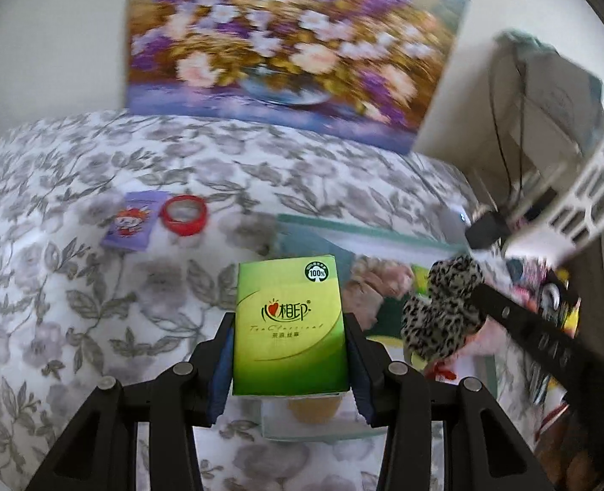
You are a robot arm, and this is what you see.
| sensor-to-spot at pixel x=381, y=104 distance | 16.7 in |
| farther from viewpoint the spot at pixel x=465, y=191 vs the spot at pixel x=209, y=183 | the spot at pixel x=465, y=191 |
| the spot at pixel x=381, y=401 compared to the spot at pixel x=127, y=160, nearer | the spot at pixel x=381, y=401 |
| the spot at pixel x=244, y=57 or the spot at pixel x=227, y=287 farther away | the spot at pixel x=244, y=57 |
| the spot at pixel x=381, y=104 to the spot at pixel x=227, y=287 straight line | 16.4 in |
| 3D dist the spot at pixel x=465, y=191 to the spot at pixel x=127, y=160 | 26.4 in |
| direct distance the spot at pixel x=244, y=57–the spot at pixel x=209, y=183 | 9.5 in |
